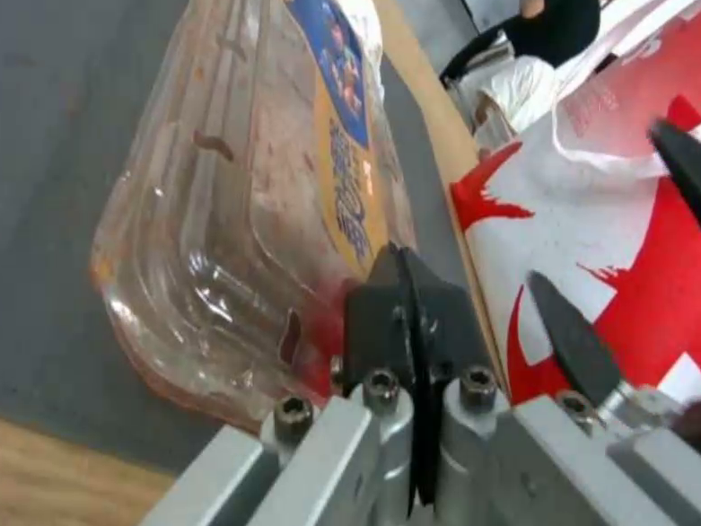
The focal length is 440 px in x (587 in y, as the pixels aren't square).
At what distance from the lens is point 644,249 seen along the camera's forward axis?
0.954ft

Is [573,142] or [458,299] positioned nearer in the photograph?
[458,299]

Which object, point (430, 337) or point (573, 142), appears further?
point (573, 142)

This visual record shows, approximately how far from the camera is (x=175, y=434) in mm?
114

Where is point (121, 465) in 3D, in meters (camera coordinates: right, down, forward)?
(-0.053, 0.035, 0.101)

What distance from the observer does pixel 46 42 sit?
0.423 feet

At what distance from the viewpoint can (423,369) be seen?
0.112m

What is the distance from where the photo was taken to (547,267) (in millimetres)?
351

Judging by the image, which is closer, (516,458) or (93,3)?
(516,458)

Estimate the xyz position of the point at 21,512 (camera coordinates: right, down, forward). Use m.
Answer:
(-0.063, 0.036, 0.083)

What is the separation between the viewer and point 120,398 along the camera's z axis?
0.107m

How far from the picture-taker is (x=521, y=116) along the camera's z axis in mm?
1960

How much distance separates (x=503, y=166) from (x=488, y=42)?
2.016 m

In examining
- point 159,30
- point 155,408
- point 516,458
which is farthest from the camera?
point 159,30

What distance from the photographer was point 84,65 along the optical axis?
137 mm

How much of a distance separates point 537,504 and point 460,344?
0.043 m

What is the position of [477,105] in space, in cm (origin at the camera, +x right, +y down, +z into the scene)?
(57.3, -53.3, 197.1)

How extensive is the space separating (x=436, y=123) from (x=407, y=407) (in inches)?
21.20

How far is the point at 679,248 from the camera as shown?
27.5 cm

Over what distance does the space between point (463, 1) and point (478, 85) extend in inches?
41.96

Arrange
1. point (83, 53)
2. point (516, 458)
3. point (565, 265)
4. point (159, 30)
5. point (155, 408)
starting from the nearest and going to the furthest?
1. point (516, 458)
2. point (155, 408)
3. point (83, 53)
4. point (159, 30)
5. point (565, 265)

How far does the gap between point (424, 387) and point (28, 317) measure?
0.302 feet

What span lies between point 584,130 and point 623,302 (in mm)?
110
